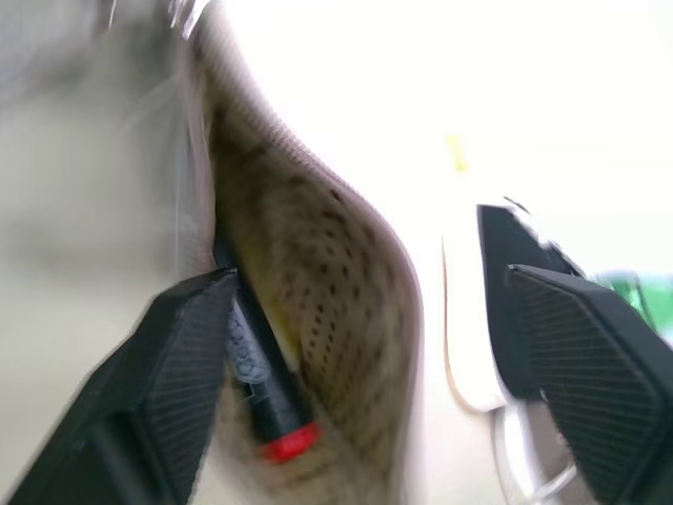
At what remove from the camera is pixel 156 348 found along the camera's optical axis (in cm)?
6.3

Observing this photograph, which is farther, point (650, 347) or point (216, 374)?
point (216, 374)

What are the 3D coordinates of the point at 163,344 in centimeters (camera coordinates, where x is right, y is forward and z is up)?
(-2.6, 6.4, -1.4)

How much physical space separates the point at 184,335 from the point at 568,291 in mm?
69

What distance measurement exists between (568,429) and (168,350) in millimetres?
73

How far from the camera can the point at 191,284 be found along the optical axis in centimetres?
8.3

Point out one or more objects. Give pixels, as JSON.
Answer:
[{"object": "slim red-and-black marker", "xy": [264, 396]}]

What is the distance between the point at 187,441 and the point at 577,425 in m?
0.069

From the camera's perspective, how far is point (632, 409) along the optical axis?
0.200 feet

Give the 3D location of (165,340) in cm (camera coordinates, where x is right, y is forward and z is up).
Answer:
(-2.6, 6.4, -1.4)

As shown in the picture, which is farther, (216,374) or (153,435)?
(216,374)

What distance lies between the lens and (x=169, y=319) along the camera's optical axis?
0.068 m

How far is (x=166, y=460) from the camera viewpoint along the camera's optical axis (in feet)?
0.204

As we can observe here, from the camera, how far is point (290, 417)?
0.140 m

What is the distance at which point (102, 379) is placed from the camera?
0.060 meters

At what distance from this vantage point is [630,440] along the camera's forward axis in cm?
6.1
